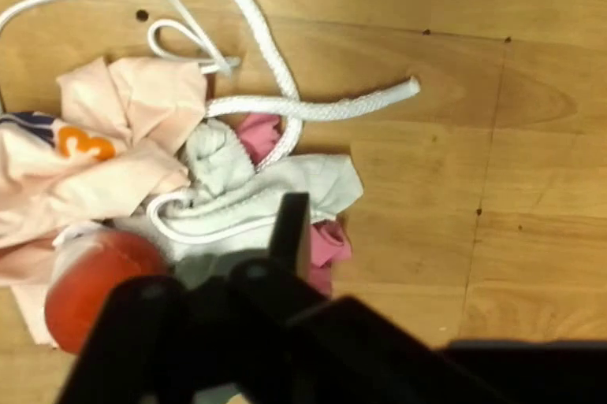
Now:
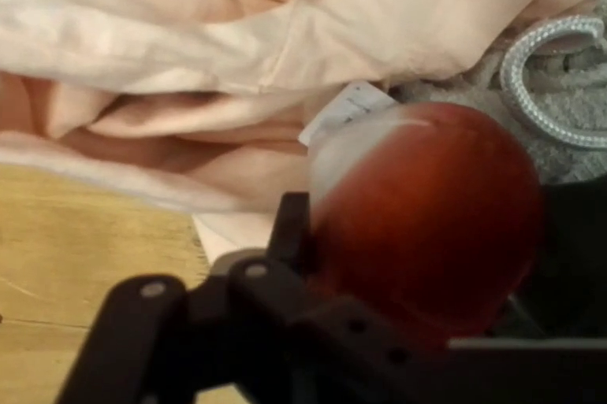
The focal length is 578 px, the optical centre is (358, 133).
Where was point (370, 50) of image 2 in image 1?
[79, 212]
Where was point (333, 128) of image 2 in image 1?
[68, 240]
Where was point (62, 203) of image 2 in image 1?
out of view
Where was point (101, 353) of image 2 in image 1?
on the gripper
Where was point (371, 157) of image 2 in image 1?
[73, 263]
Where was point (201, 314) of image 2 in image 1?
on the gripper
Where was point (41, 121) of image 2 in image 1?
out of view
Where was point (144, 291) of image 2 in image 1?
on the gripper
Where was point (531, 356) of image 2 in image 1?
on the gripper
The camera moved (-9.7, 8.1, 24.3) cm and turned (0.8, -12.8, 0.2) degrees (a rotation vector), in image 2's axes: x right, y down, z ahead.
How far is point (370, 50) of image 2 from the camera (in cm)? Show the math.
In image 1: (79, 212)
Lens distortion: small
Without the rotation = (79, 212) rotated by (-0.8, 12.8, -0.2) degrees = (225, 215)
Shift in y = 215 - 50 = 165 px
Pixels from centre = 215 - 133 = 82 px
Depth = (focal length × move down - pixels from centre × move ahead) / shift = (578 × 8.1 - 82 × 24.3) / 165 = (4681.8 - 1992.6) / 165 = 2689.2 / 165 = 16.3 cm
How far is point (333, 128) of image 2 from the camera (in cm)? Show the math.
In image 1: (68, 240)
Lens distortion: small
Without the rotation = (68, 240) rotated by (-0.8, 12.8, -0.2) degrees = (215, 240)
Shift in x = 215 - 333 = -118 px
Pixels from centre = 215 - 358 = -143 px
Depth = (focal length × move right - pixels from centre × move ahead) / shift = (578 × (-9.7) - (-143) × 24.3) / (-118) = (-5606.6 - (-3474.9)) / (-118) = -2131.7 / (-118) = 18.1 cm
